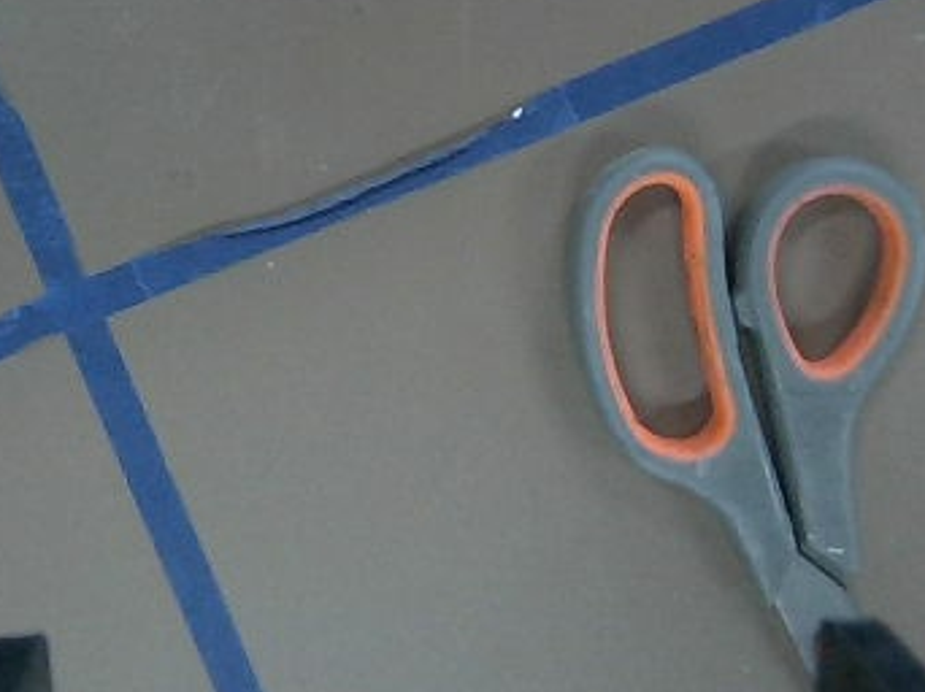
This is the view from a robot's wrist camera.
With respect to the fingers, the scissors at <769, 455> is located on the right.
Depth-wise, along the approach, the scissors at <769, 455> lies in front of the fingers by 11.8 cm.
